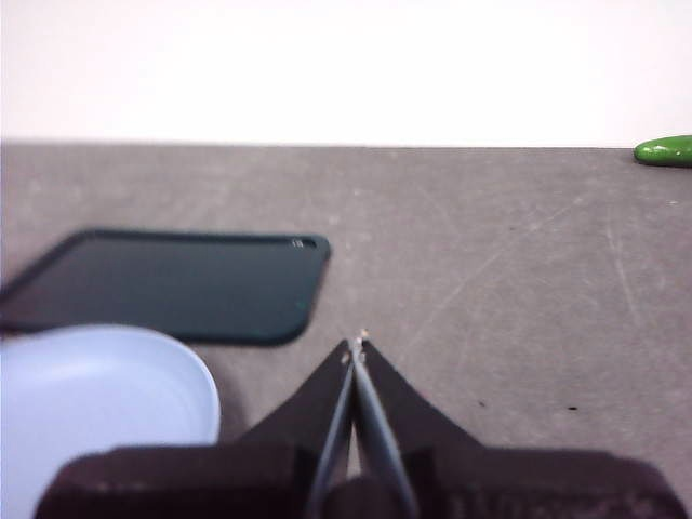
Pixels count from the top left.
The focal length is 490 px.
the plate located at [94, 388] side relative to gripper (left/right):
left
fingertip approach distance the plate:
16cm
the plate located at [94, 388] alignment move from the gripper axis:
left: 17cm, down: 12cm
